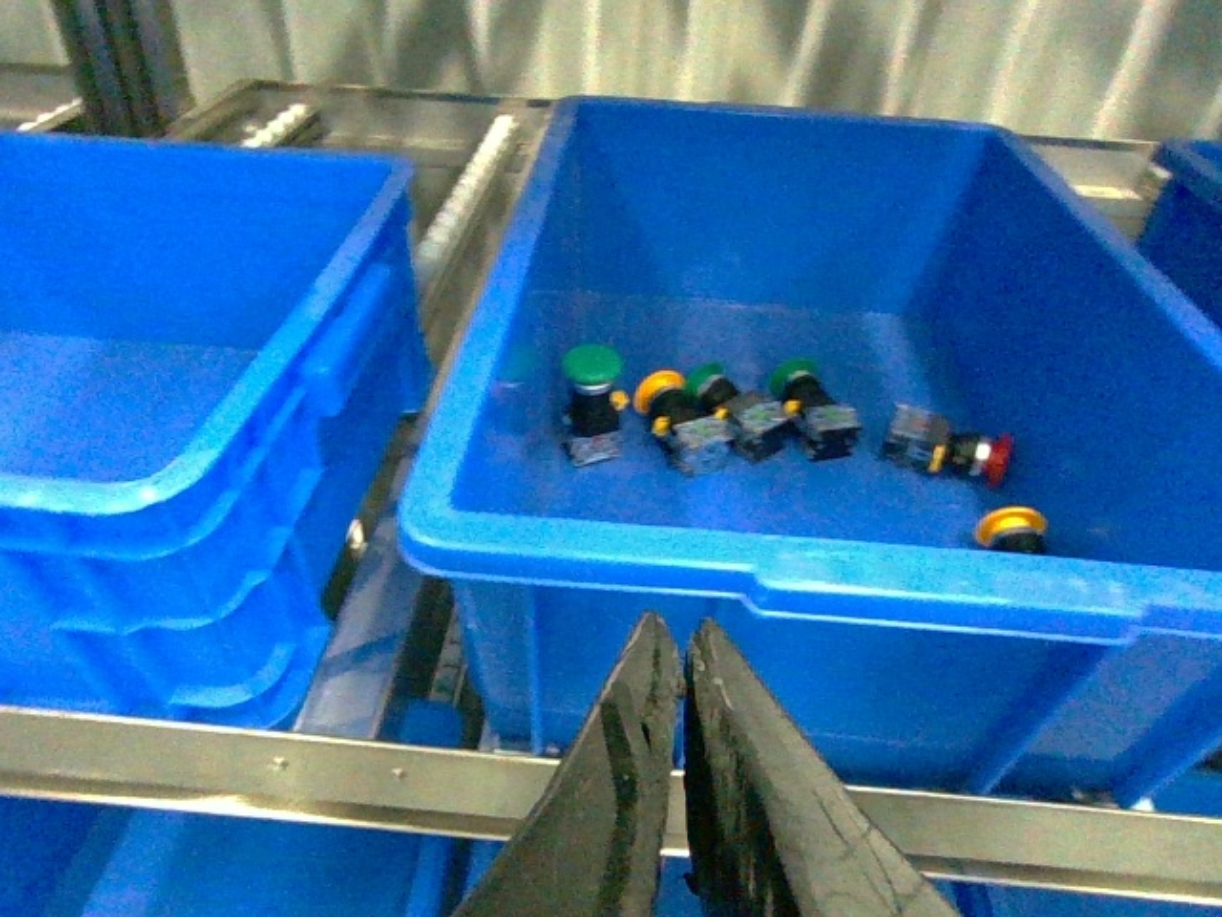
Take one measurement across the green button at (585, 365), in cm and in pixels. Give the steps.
Actual size ≈ 3.9 cm
Endpoints: (564, 365), (621, 365)
Size in the image = 621 - 564 = 57 px
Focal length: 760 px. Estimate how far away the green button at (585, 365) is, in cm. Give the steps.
Depth = focal length × actual size / size in the image = 760 × 3.9 / 57 = 52.0 cm
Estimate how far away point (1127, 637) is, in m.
0.252
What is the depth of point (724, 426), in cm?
54.0
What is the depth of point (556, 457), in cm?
54.2
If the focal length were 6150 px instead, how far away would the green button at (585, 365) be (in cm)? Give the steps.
Depth = focal length × actual size / size in the image = 6150 × 3.9 / 57 = 420.8 cm
